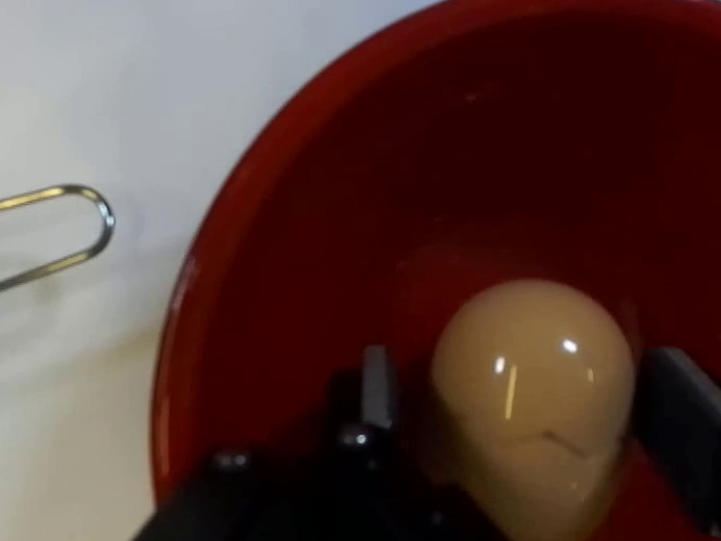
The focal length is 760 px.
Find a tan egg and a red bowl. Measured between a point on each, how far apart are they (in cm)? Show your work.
Tan egg: pixel (530, 362), depth ≈ 16.0 cm
Red bowl: pixel (586, 133), depth ≈ 16.9 cm
Difference across the image ≈ 5.2 cm
Depth difference = 16.9 - 16.0 = 0.9 cm
Straight-line distance = √(difference across the image² + depth difference²) = √(5.2² + 0.9²) = 5.3 cm
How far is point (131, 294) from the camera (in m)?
0.183
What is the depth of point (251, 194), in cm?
13.5
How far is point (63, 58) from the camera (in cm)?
18.3
